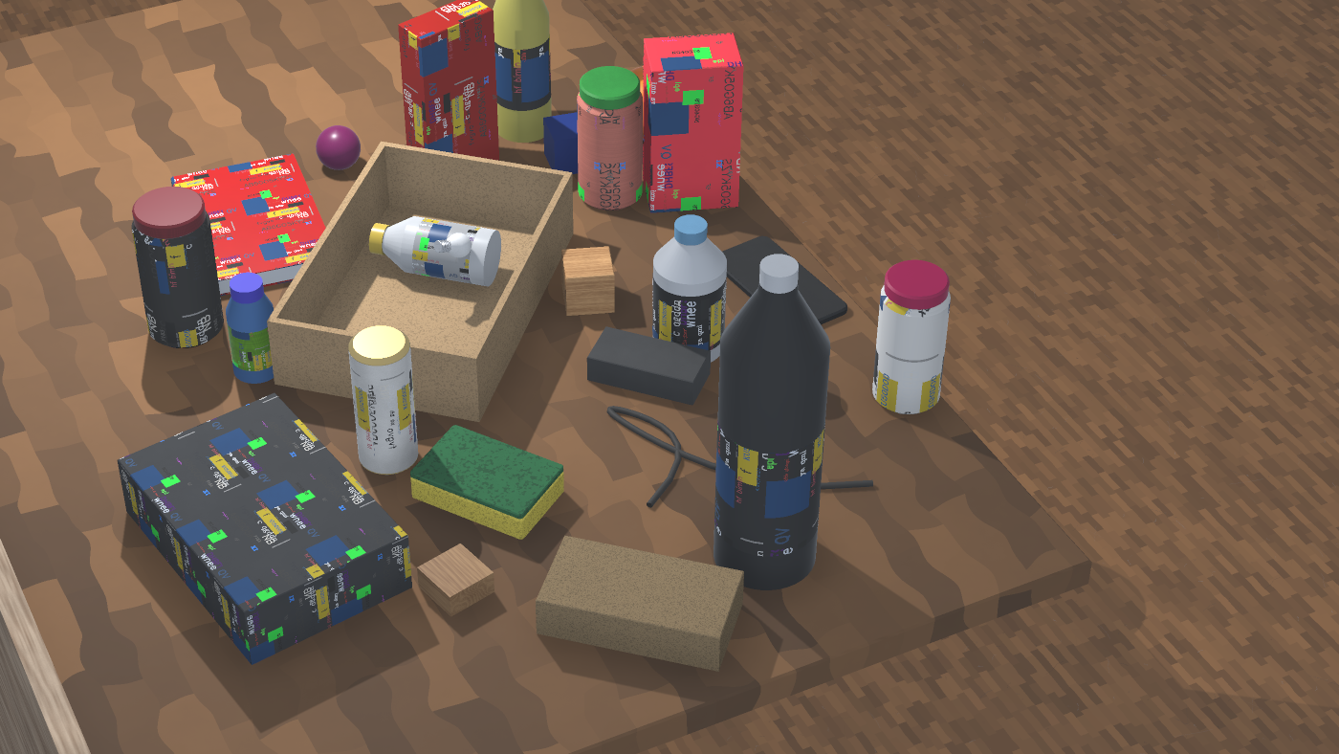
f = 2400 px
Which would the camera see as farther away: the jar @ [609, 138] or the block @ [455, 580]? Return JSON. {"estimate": "jar"}
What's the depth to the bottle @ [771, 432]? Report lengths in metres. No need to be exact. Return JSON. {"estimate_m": 1.9}
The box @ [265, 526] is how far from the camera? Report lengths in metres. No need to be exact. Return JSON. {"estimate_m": 2.0}
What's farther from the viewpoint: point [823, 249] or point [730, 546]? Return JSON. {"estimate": "point [823, 249]"}
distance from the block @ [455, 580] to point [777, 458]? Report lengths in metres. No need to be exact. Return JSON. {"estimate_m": 0.3}
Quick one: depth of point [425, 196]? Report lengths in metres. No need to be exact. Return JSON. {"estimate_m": 2.4}
